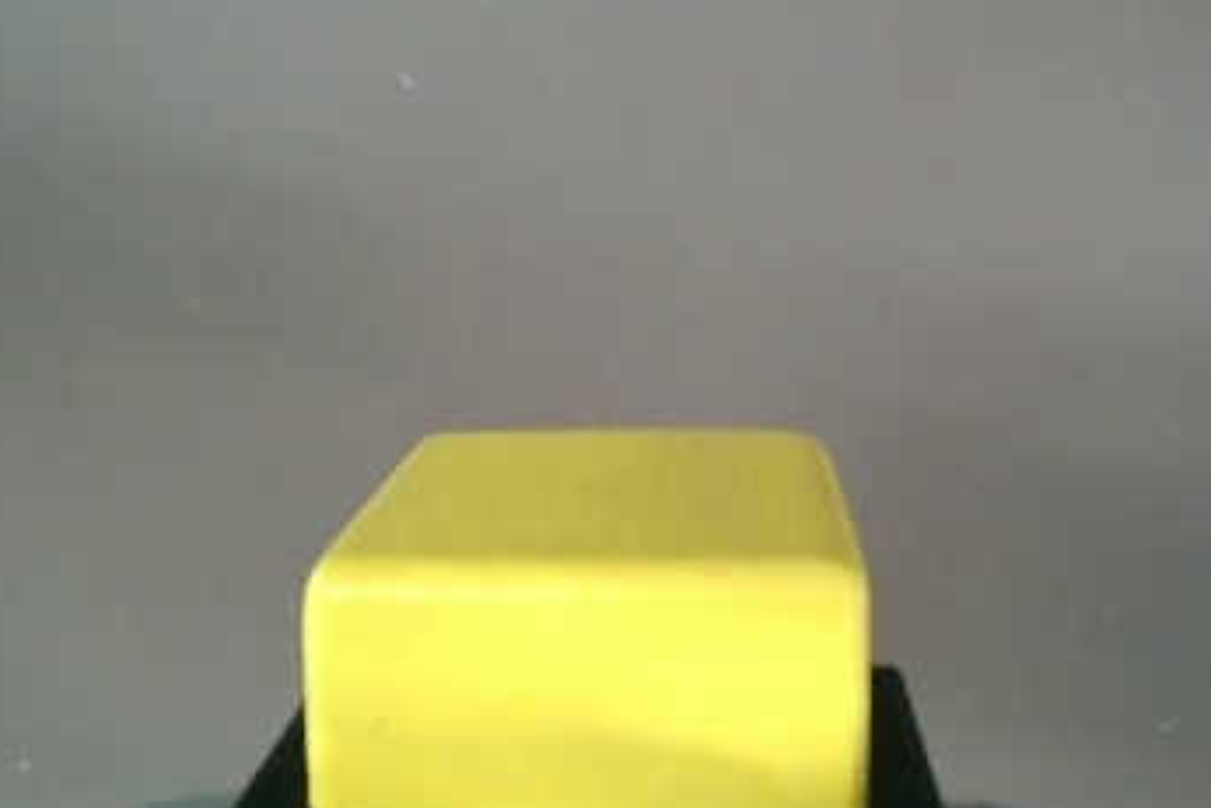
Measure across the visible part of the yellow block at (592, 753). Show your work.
True span ≈ 5.1 cm
Endpoints: (310, 756), (863, 752)
Apparent span = √((863 - 310)² + (756 - 752)²) = 553 px
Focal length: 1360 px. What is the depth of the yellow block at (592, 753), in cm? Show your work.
Depth = focal length × true span / apparent span = 1360 × 5.1 / 553 = 12.5 cm
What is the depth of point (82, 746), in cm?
43.8
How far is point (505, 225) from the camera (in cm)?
39.5
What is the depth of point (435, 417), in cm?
40.7
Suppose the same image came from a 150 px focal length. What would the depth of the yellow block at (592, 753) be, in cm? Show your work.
Depth = focal length × true span / apparent span = 150 × 5.1 / 553 = 1.4 cm
